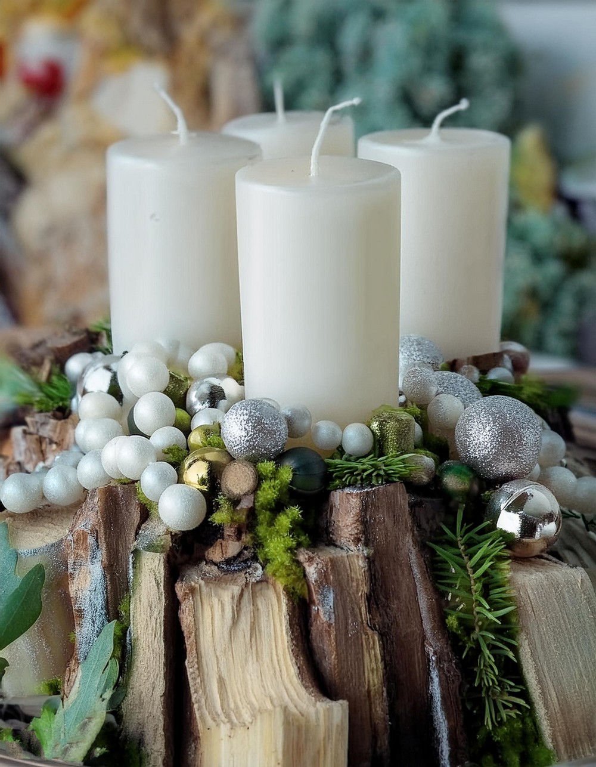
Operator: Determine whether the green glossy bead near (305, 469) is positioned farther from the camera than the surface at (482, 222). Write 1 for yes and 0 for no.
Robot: 0
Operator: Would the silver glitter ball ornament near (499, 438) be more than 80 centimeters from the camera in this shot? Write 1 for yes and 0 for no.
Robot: 0
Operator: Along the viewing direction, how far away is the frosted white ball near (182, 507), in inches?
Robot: 19.7 inches
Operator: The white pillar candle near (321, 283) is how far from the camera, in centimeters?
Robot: 52.5 centimeters
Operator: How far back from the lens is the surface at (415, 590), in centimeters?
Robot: 50.8 centimeters
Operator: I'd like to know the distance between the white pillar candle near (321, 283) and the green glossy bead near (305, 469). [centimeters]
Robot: 7.0 centimeters
